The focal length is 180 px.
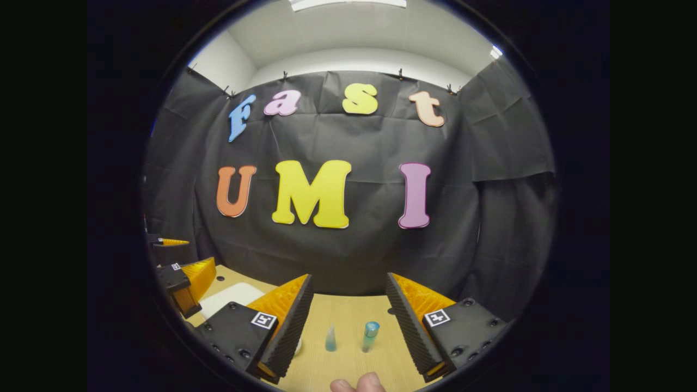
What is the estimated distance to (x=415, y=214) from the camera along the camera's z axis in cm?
74.4

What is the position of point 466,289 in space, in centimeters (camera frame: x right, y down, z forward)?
(72.4, 52.6, 79.8)

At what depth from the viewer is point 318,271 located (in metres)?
0.782

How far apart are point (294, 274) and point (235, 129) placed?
3.165ft

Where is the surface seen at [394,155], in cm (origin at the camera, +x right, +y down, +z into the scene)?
(21.9, -29.1, 75.0)

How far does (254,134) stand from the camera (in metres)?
0.780

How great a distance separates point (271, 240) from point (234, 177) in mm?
425

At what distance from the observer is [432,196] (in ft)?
2.478

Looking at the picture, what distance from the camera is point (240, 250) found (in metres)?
0.811

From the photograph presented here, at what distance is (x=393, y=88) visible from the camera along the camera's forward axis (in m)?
0.749

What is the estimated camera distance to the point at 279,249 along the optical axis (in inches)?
31.30

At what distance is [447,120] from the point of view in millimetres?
750

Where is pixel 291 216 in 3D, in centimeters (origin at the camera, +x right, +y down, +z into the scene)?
(-24.5, 1.7, 77.6)

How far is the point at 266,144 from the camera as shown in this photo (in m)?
0.778

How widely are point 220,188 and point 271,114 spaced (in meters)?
0.530

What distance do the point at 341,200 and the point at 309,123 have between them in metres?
0.458

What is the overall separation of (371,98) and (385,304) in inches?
44.93

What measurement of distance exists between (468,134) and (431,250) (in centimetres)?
80.6
